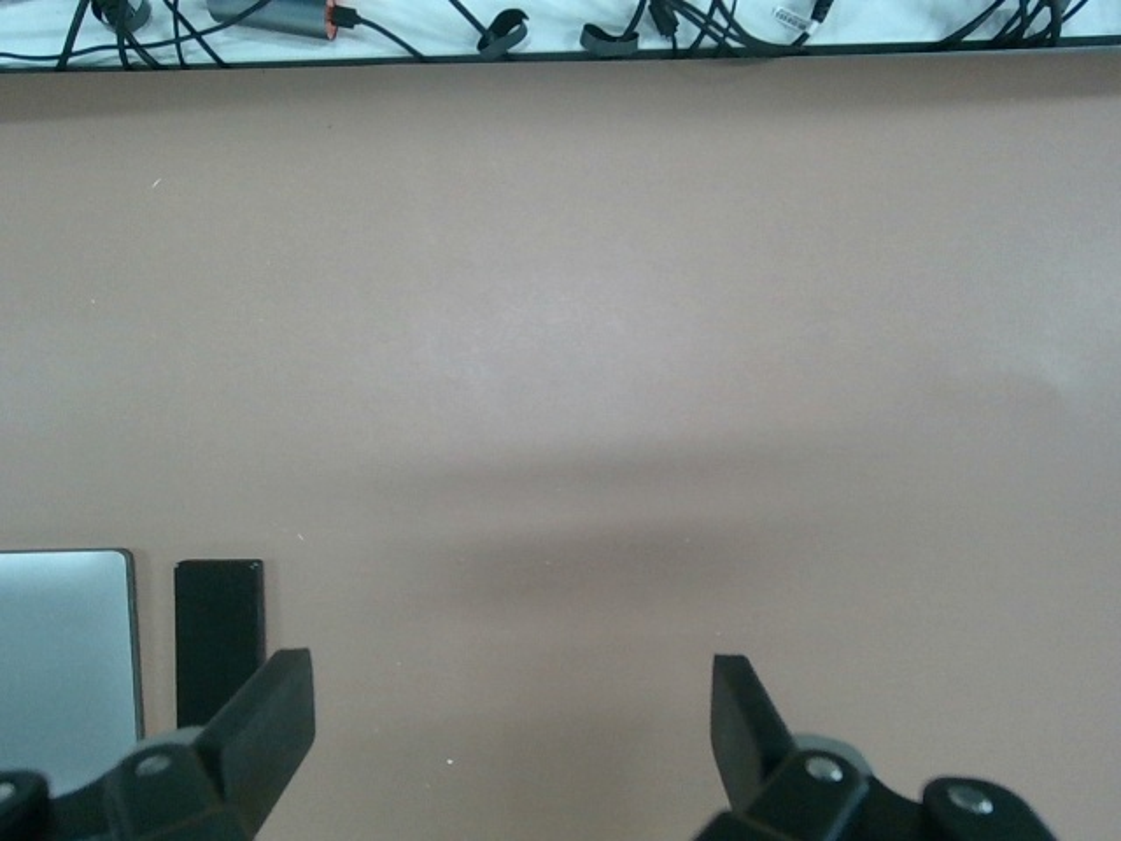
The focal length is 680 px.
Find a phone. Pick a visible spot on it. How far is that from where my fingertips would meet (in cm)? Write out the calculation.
Where the fingertips would meet: at (520, 670), depth ~ 16.4 cm
Phone: at (216, 635), depth ~ 56.9 cm
Forward = object depth - fingertip depth = 56.9 - 16.4 = 40.5 cm
Right of the fingertips ~ -28.4 cm
Down from the fingertips ~ 12.0 cm
Total distance = sqrt(forward**2 + right**2 + down**2) = sqrt(40.5**2 + (-28.4)**2 + 12.0**2) = 50.9 cm
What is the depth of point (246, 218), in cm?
55.9
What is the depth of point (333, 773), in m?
0.583
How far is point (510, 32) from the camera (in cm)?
54.5
